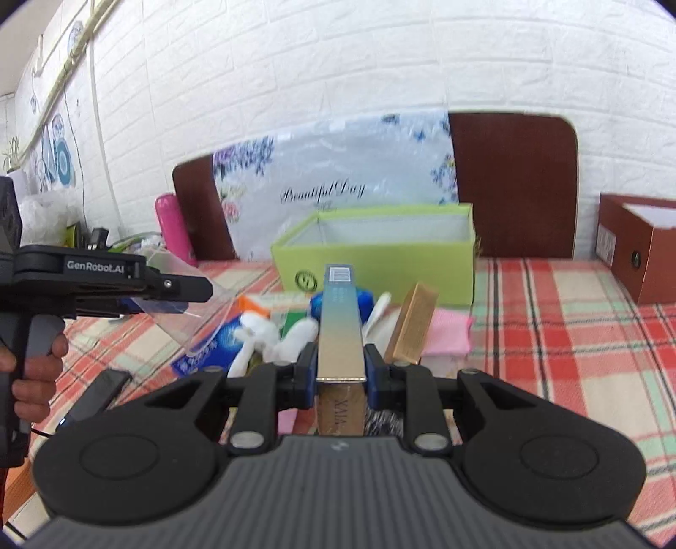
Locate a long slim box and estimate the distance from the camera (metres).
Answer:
[340,325], 0.135 metres

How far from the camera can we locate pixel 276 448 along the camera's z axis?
5.5 cm

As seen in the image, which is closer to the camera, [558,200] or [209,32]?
[558,200]

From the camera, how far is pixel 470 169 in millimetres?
444

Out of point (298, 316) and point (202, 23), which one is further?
point (202, 23)

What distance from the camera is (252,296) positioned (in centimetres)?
37.7

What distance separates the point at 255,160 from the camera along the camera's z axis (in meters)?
0.57

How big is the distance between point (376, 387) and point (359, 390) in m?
0.01

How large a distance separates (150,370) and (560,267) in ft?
2.03

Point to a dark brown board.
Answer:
[513, 182]

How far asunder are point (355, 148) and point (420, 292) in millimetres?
312

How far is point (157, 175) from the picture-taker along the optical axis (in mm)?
724

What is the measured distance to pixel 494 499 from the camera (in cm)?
3.7

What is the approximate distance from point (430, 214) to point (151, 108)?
0.74 meters

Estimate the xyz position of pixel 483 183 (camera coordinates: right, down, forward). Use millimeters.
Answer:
(228, -144, 445)

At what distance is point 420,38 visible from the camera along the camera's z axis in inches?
15.38

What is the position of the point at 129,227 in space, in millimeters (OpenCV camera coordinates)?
(-696, -156, 870)

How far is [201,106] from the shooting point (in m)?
0.59

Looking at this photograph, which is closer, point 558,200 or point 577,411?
point 577,411
